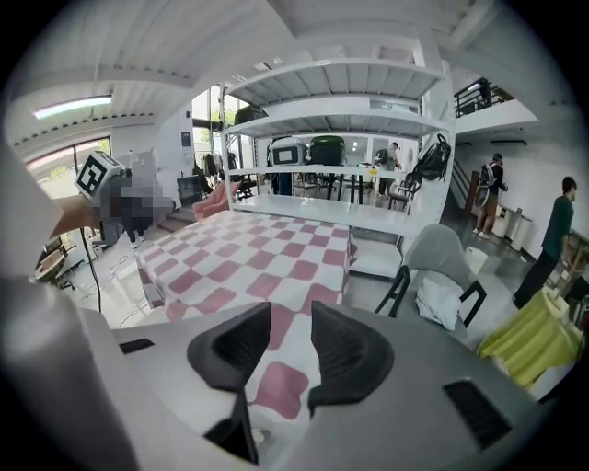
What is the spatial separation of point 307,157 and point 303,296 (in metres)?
1.083

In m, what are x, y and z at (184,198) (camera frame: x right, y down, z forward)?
(-3.109, -0.996, 3.373)

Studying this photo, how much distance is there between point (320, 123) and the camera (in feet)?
3.621

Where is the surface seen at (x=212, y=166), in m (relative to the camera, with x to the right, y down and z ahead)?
(-2.686, -2.234, 4.031)

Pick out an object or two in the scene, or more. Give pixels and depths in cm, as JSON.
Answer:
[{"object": "tablecloth", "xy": [257, 258], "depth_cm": 41.9}]

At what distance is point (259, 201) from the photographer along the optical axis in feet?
5.315

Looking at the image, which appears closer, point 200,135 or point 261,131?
point 261,131

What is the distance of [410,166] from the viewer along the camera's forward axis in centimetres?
289.8

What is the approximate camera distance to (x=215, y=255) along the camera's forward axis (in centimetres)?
43.2

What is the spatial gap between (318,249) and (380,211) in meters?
1.264

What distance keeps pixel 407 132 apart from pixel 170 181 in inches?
183.03

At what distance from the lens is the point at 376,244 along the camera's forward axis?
5.137 feet

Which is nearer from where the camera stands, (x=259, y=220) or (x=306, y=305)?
(x=306, y=305)

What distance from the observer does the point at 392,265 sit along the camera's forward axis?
1214 millimetres

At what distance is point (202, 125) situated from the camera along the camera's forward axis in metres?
3.499

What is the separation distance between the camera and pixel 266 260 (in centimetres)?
41.0

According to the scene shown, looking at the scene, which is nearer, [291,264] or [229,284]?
[229,284]

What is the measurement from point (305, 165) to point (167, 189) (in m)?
3.686
